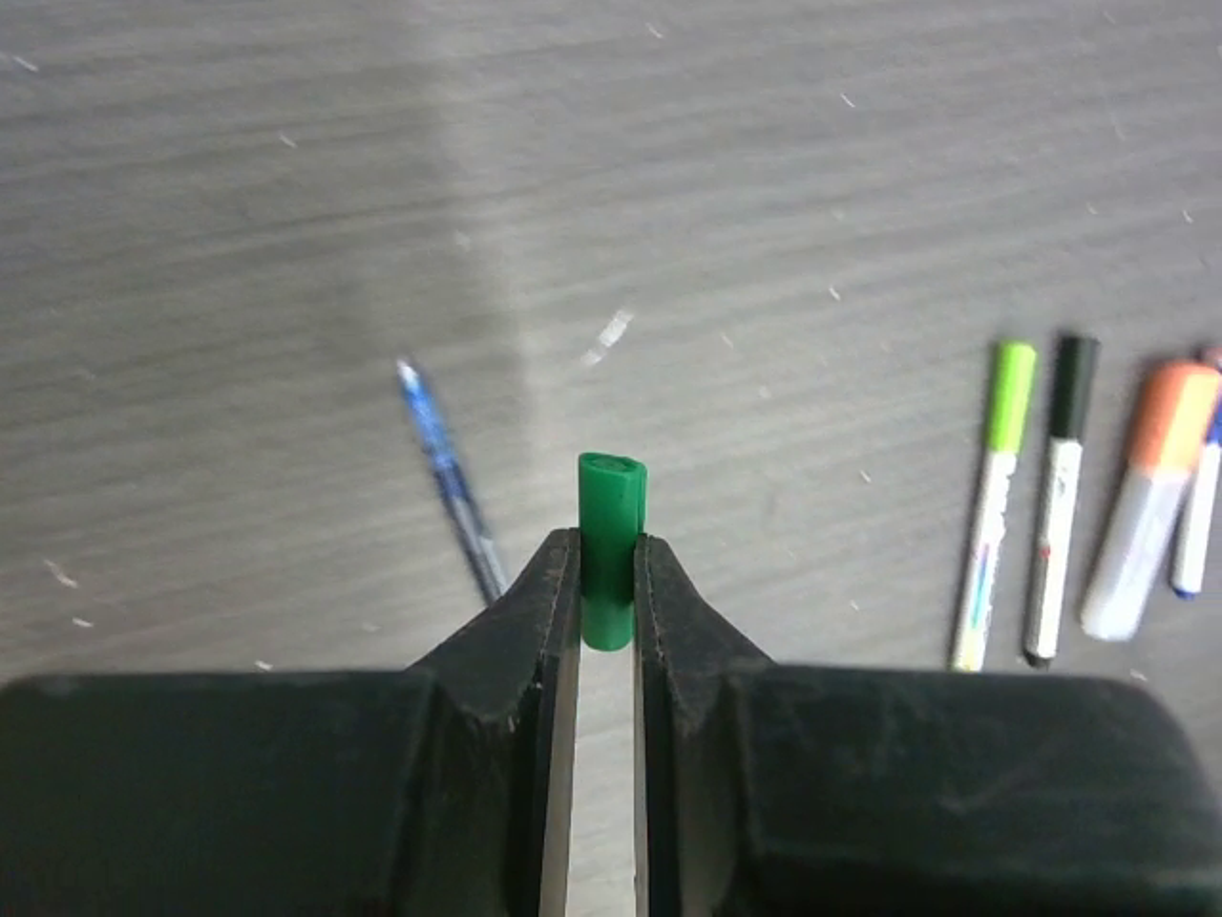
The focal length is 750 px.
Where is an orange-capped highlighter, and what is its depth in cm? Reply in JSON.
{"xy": [1180, 392], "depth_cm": 28.7}
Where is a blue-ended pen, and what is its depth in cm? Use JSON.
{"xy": [478, 545], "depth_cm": 25.1}
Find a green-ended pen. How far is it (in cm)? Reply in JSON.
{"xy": [1016, 358], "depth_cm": 27.5}
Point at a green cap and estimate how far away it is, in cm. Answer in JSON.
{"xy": [608, 478], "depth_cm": 13.5}
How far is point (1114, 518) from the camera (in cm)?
30.7
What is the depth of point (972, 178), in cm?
26.3
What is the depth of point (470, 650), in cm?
8.6
